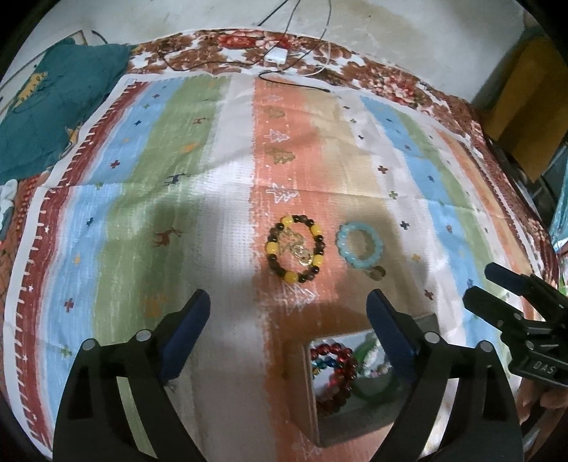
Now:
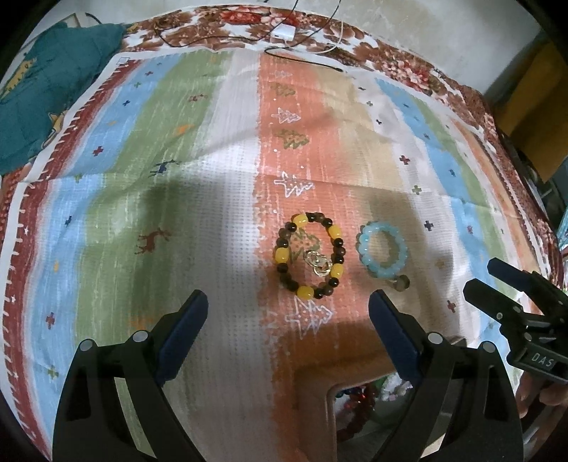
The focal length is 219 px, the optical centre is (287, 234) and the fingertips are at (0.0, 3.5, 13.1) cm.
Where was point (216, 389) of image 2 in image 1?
[215, 355]
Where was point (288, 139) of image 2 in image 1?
[277, 156]
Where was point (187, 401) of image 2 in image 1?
[191, 365]
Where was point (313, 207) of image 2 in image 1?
[298, 211]
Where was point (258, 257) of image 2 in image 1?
[253, 249]
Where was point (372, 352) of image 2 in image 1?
[352, 330]
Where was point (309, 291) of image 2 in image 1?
[294, 276]
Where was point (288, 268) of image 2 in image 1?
[277, 258]
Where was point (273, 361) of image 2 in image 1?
[265, 333]
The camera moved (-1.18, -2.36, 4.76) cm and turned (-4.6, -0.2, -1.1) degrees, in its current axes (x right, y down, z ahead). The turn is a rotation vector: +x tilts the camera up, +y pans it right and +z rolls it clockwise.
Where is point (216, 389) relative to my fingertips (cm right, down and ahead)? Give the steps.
In image 1: (215, 355)
Lens distortion: too large to triangulate
Depth by eye ≈ 13.2 cm
Right of the camera ≈ -5.6 cm
Down from the camera ≈ 12.0 cm
From the fingertips = (right, down, depth) − fingertips = (-5.6, 12.0, 13.2) − (0.0, 3.5, 13.1) = (-5.6, 8.5, 0.1) cm
Between the fingers? no
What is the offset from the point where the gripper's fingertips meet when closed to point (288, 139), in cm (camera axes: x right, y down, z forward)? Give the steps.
In image 1: (277, 156)
Lens distortion: small
With the camera's turn undone = (277, 156) rotated by (4.6, 0.2, 1.1) degrees = (279, 135)
Parallax in x = 279 − 288 = -9 px, too small to triangulate
Depth by eye ≈ 25.0 cm
Right of the camera ≈ 0.0 cm
Down from the camera ≈ -11.7 cm
From the fingertips = (right, down, depth) − fingertips = (0.0, -11.7, 25.0) − (0.0, 3.5, 13.1) = (0.0, -15.2, 11.9) cm
Between the fingers? no
